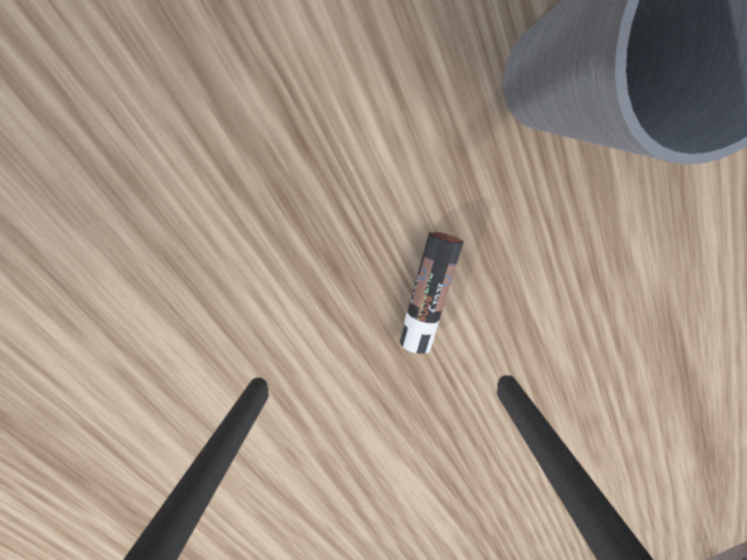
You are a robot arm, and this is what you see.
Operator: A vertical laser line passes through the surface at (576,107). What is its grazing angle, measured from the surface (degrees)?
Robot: 7
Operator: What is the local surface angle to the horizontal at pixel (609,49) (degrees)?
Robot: 83
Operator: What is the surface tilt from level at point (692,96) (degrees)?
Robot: 83
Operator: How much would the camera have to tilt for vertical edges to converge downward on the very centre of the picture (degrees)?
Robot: 24
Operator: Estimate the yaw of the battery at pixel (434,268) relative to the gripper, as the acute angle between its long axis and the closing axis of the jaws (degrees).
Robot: 77
